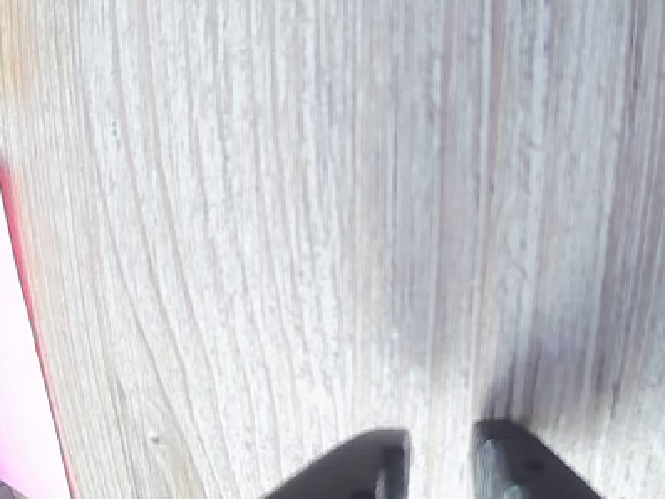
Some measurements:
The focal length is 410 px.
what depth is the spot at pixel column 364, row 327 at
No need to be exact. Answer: Depth: 4 inches.
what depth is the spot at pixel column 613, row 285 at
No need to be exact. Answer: Depth: 3 inches.
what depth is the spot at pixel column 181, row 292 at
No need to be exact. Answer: Depth: 5 inches.
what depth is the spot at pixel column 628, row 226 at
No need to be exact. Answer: Depth: 3 inches.
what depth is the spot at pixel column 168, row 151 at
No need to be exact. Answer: Depth: 5 inches.
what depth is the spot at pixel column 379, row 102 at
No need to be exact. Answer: Depth: 4 inches.
